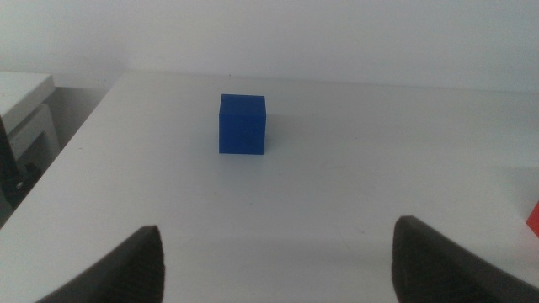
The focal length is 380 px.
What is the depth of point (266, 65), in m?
0.620
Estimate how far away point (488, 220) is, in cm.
36.4
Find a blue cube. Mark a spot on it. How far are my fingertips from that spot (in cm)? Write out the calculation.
Where the fingertips would meet: at (281, 250), depth ~ 11.9 cm
Blue cube: at (242, 113), depth ~ 41.0 cm
Forward = object depth - fingertip depth = 41.0 - 11.9 = 29.1 cm
Right of the fingertips ~ -3.3 cm
Down from the fingertips ~ -7.3 cm
Straight-line distance = sqrt(forward**2 + right**2 + down**2) = sqrt(29.1**2 + (-3.3)**2 + (-7.3)**2) = 30.2 cm
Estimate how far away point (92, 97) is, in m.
0.648
